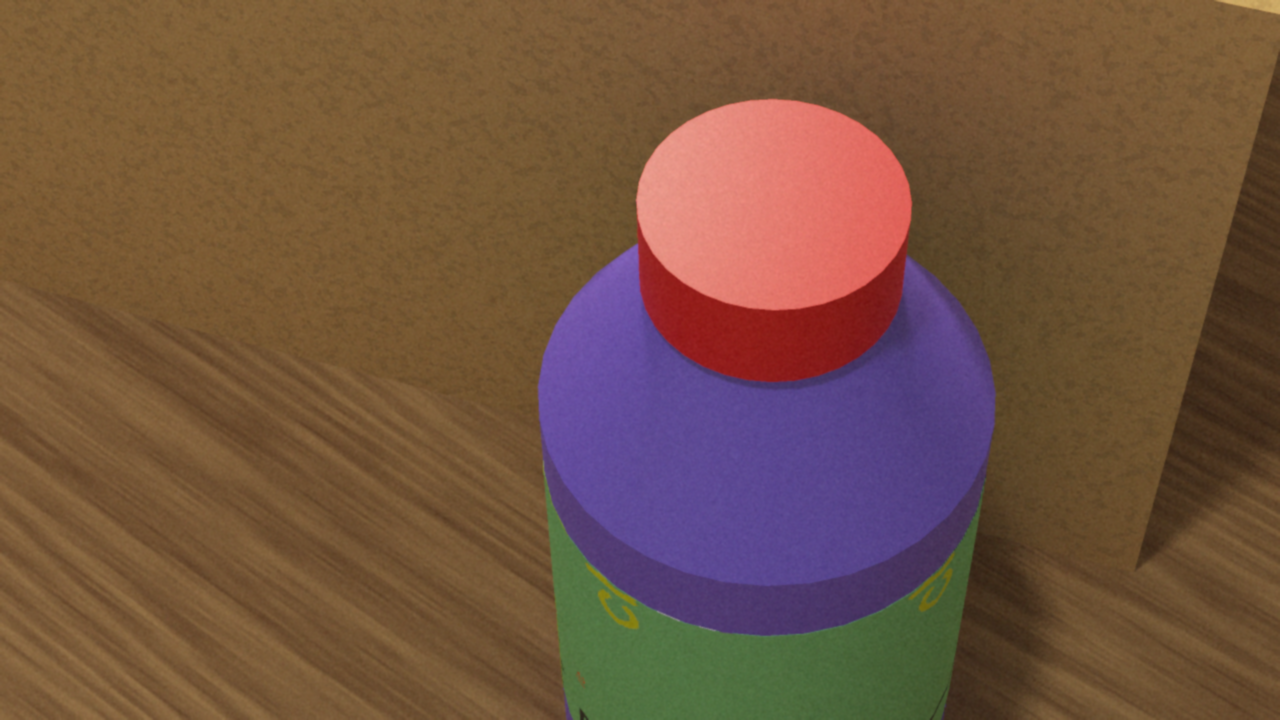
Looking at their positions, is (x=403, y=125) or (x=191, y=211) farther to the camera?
(x=191, y=211)

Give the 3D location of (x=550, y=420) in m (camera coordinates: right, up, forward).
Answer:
(-0.011, -0.007, 0.290)

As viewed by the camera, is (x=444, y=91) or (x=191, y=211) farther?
(x=191, y=211)

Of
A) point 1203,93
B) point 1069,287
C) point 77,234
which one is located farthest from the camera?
point 77,234

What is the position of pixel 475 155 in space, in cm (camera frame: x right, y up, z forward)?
(-2.3, 2.9, 34.1)

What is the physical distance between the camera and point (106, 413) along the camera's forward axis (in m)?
0.392

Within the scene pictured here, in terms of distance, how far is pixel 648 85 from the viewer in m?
0.318

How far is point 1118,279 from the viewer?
319 millimetres

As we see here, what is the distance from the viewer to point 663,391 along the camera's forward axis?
27.4 cm

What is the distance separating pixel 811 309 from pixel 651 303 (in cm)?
2.1

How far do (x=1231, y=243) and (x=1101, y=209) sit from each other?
0.107 m

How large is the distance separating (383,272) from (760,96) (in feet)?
0.271

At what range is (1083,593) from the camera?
0.369 metres

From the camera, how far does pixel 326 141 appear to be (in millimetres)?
349

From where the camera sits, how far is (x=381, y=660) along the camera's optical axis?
1.194 feet

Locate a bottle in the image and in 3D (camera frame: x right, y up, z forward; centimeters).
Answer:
(764, 439), at (1.4, -0.9, 27.1)

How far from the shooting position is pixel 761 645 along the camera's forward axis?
0.946 feet

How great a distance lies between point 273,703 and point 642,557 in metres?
0.100
